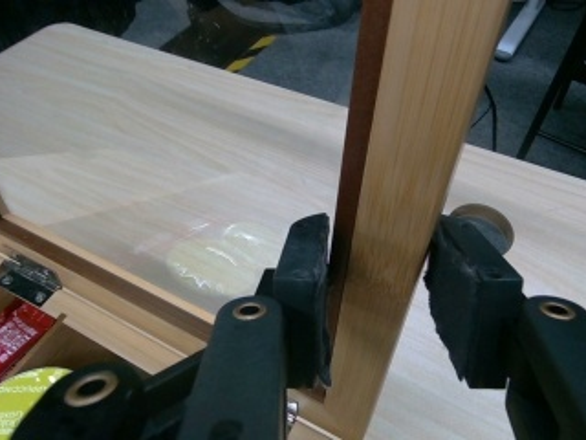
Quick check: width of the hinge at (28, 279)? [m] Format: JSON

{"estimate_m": 0.018}

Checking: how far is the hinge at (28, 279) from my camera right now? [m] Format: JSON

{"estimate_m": 0.200}

